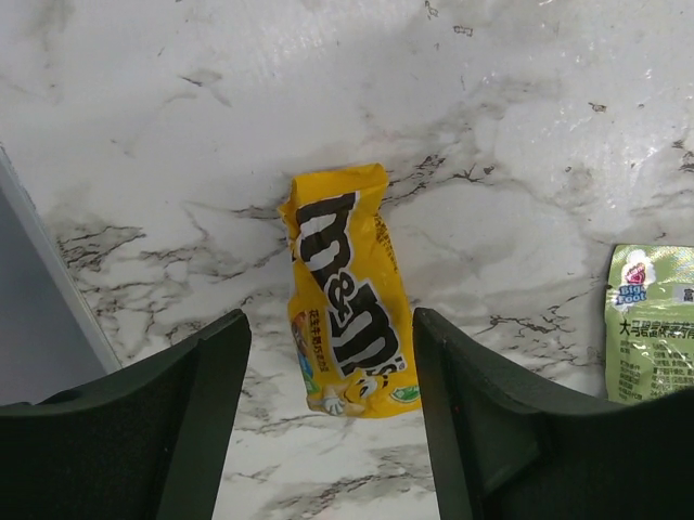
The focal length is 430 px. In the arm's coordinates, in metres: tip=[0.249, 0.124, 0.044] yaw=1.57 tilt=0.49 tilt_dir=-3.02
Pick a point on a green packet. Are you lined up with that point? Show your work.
Green packet: pixel (648, 298)
Spot straight below the gripper: (330, 318)
Offset right in the picture ≈ 0.124 m
Offset up in the picture ≈ -0.002 m
Picture right, in the arm's axes = (cos(yaw), sin(yaw)) = (cos(1.57), sin(1.57)) = (0.001, 1.000)
Picture up, in the arm's axes = (-sin(yaw), cos(yaw)) = (-1.000, 0.001)
Move = offset right × picture right + offset up × picture up = 0.124 × (0.001, 1.000) + (-0.002) × (-1.000, 0.001) = (0.002, 0.124) m
Goal = tip + move = (0.249, 0.124) + (0.002, 0.124) = (0.251, 0.248) m
Length of the move = √(0.002² + 0.124²) = 0.124 m
Lined up (within 0.02 m)? 0.124 ≥ 0.02, so no
